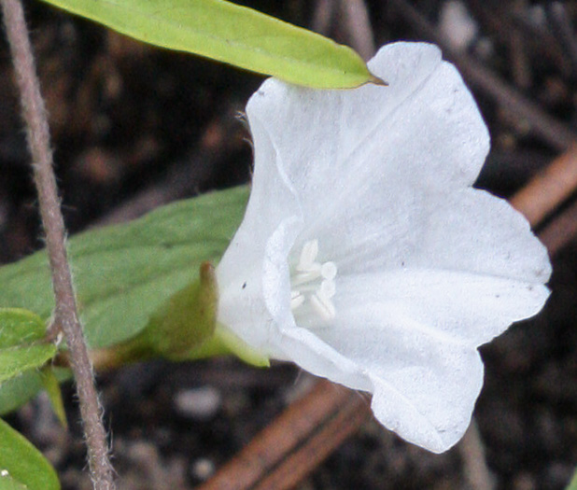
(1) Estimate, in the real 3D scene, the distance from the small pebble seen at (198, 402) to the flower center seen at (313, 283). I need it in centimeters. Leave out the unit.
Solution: 3.1
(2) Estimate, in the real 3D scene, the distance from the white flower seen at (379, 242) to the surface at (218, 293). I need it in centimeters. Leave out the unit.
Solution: 0.9
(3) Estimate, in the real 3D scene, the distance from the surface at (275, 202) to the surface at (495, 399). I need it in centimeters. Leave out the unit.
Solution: 4.5
